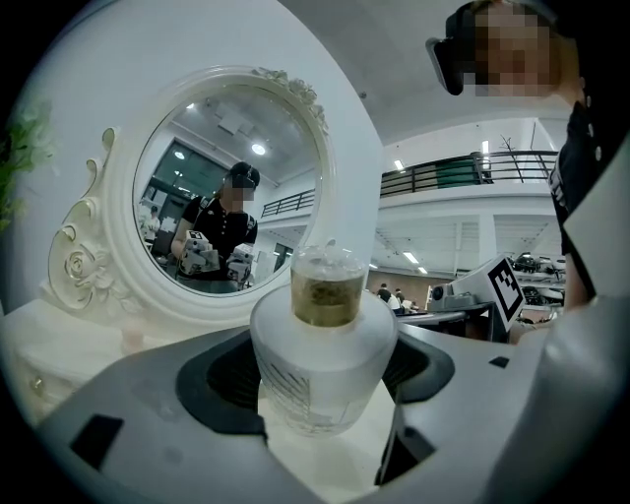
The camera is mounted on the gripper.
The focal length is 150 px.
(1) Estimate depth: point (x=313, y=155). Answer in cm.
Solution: About 43.8 cm
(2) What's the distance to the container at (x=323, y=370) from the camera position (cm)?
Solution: About 6.0 cm
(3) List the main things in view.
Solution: Mirror, bottle, gripper, person, railing, plant, ceiling lights
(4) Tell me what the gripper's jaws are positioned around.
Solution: A clear bottle with a gold-coloured neck is between the gripper's jaws.
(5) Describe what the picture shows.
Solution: A fisheye view shows a gripper around a clear bottle in front of an ornate white mirror that reflects a person in dark clothing, inside a large room with an upper railing.
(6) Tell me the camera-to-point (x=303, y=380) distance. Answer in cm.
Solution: About 6.1 cm
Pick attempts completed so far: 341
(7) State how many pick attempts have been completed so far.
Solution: 341 pick attempts have been completed so far.
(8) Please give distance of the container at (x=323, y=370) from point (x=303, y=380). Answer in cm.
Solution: About 1.3 cm
